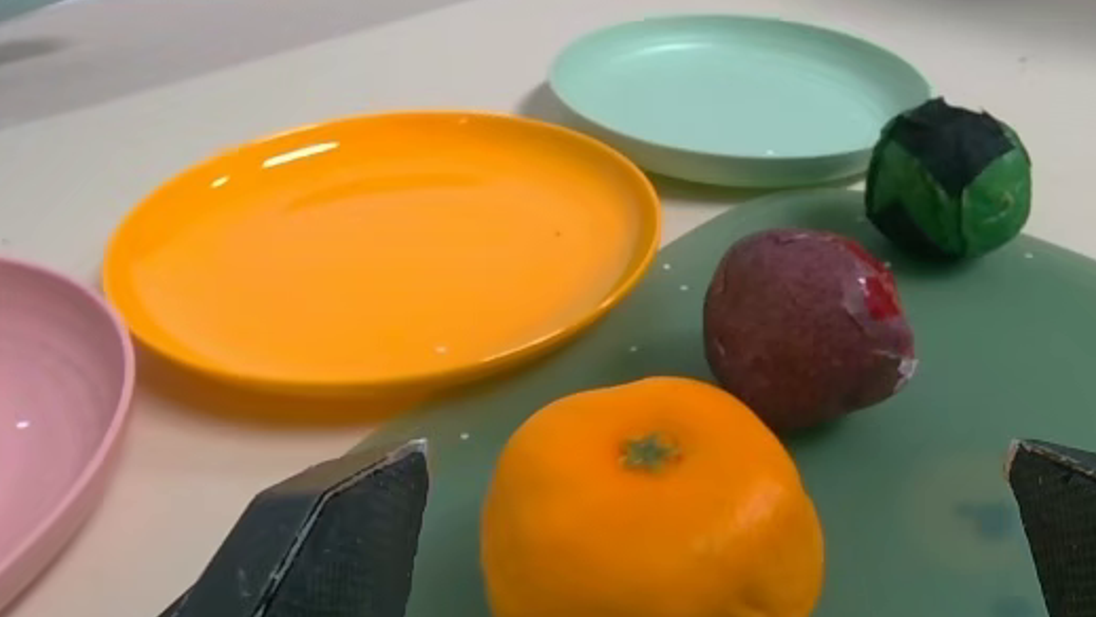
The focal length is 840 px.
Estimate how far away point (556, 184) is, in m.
0.355
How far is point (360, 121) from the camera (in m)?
0.374
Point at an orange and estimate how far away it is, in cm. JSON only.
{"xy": [649, 548], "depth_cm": 14.6}
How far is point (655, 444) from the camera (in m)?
0.161
